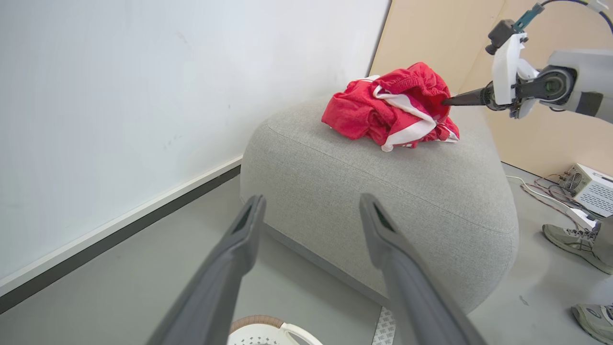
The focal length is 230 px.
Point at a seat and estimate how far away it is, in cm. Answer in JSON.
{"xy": [383, 191], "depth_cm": 40.4}
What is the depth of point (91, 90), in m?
0.38
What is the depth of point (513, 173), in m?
1.37
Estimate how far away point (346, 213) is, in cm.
43.1
